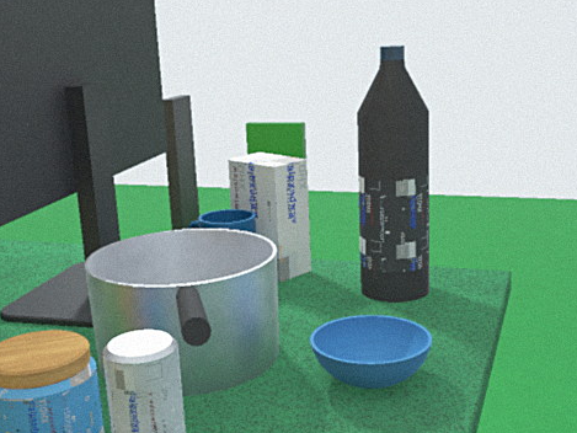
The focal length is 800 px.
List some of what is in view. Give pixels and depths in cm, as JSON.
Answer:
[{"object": "can", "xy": [148, 426], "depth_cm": 56.0}, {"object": "pot", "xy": [224, 300], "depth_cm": 76.4}, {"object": "bowl", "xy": [370, 347], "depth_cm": 83.7}]

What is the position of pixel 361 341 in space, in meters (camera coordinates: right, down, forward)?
(0.077, 0.132, 0.841)

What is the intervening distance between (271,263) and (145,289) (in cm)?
13.4

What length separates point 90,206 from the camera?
3.315ft

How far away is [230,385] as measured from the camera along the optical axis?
0.789 metres

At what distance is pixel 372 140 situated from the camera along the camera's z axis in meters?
0.955

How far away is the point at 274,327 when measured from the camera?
83.8 cm

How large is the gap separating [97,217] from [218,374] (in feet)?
1.079

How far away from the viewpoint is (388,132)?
943 mm

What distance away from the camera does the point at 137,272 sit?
3.024ft

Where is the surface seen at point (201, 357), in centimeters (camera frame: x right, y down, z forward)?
(-8.4, 13.6, 76.9)

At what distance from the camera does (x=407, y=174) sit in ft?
3.135

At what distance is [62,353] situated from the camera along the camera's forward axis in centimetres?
61.7
